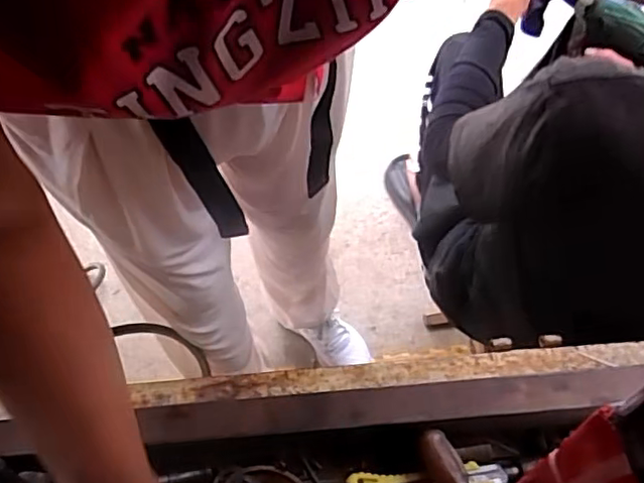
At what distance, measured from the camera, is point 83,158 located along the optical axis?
0.570m

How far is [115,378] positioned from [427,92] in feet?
3.164

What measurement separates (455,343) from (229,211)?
0.824m

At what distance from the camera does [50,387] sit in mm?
331

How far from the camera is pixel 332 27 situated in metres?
0.334

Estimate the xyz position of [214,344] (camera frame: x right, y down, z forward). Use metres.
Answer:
(-0.182, 0.175, 1.007)

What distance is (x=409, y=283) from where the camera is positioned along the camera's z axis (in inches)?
55.48

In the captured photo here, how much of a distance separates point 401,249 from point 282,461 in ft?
3.147

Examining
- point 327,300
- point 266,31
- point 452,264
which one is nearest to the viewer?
point 266,31

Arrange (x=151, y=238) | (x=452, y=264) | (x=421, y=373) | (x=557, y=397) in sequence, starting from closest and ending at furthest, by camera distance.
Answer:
(x=557, y=397), (x=421, y=373), (x=151, y=238), (x=452, y=264)

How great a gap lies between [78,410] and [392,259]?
1.168 metres

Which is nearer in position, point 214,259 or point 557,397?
point 557,397

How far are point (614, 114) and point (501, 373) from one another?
0.259 meters

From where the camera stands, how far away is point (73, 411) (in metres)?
0.330

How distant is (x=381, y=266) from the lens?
1457 millimetres

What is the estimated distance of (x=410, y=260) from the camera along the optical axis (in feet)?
4.735

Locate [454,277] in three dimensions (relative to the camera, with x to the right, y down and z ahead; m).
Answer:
(0.202, 0.060, 0.940)

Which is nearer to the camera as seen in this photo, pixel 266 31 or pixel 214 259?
pixel 266 31

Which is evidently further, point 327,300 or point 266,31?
point 327,300

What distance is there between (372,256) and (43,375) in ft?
3.866

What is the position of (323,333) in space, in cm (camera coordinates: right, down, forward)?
(0.1, 19.2, 123.7)

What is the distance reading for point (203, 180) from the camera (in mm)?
582

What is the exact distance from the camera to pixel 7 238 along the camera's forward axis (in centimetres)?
35.2
